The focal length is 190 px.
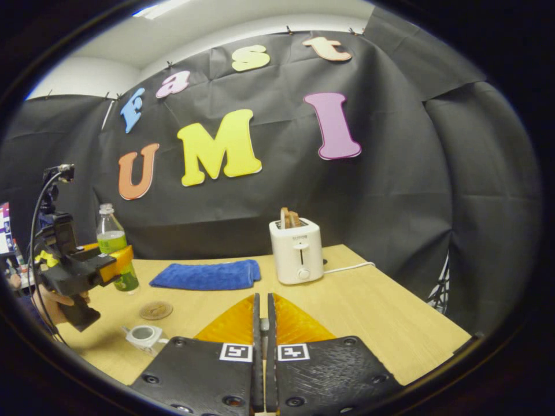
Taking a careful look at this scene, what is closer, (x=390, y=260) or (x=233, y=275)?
(x=233, y=275)

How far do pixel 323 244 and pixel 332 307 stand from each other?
37.6 centimetres

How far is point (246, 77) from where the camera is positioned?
67.3 cm

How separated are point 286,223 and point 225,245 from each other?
0.989 feet

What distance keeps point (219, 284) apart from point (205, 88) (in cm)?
98.2

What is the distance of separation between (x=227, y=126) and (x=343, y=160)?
1.546 feet

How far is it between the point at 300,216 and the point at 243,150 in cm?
34.9

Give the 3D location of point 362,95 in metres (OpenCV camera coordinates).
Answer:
(0.331, -0.485, 0.532)

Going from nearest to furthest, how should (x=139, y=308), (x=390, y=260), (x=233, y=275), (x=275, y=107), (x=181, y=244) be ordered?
(x=139, y=308), (x=233, y=275), (x=390, y=260), (x=275, y=107), (x=181, y=244)

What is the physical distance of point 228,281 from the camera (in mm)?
474

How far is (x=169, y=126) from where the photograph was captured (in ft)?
2.37

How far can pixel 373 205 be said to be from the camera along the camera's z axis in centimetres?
57.7

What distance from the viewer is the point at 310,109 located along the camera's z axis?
1.921 ft

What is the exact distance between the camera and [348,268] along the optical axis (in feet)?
1.54

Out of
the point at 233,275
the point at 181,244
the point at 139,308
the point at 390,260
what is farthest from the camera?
the point at 181,244

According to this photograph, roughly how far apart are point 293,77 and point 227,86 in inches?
12.41

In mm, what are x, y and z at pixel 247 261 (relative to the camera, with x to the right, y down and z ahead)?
(-101, 205, 600)

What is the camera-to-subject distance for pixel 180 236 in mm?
696

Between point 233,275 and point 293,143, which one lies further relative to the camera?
point 293,143

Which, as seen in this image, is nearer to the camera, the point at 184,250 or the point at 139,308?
the point at 139,308

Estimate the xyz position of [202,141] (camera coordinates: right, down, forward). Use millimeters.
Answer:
(-309, -318, 691)

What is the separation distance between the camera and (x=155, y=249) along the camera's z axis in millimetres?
717

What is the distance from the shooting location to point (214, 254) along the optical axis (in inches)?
27.37
